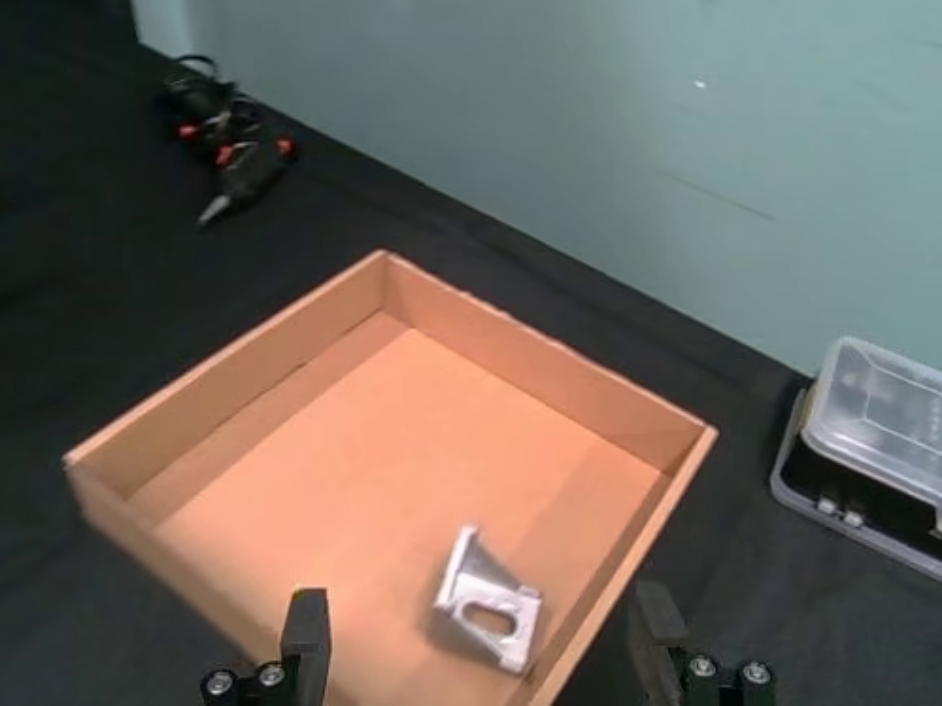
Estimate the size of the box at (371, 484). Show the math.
Physical size: about 20.0 cm
Opposite edges: (192, 370), (597, 629)
Size in the image = sqrt((597 - 192)^2 + (629 - 370)^2) = 481 px
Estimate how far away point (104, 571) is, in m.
0.30
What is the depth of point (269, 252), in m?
0.47
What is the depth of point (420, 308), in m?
0.42
